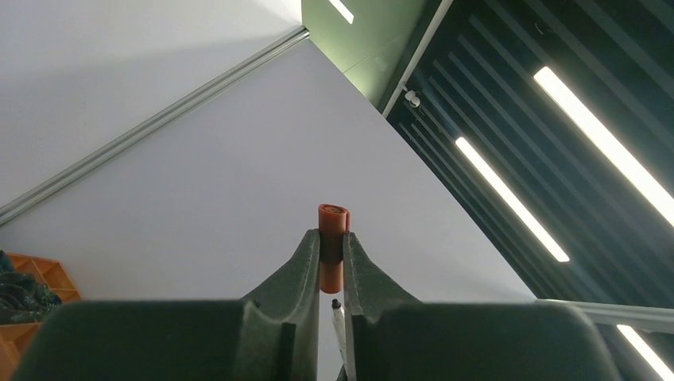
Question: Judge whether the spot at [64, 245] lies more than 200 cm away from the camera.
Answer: no

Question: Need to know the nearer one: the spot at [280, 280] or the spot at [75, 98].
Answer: the spot at [280, 280]

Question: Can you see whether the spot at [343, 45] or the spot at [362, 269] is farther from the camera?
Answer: the spot at [343, 45]

